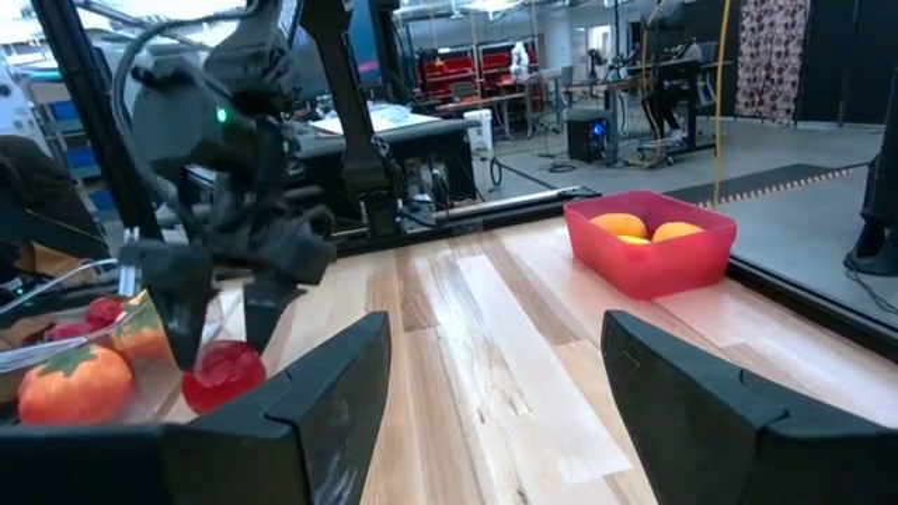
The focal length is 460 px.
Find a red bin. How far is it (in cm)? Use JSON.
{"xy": [653, 271], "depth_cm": 46.7}
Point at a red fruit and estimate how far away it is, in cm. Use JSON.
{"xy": [229, 372], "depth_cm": 37.6}
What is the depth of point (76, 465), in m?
0.036
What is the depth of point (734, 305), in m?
0.447
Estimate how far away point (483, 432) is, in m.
0.337
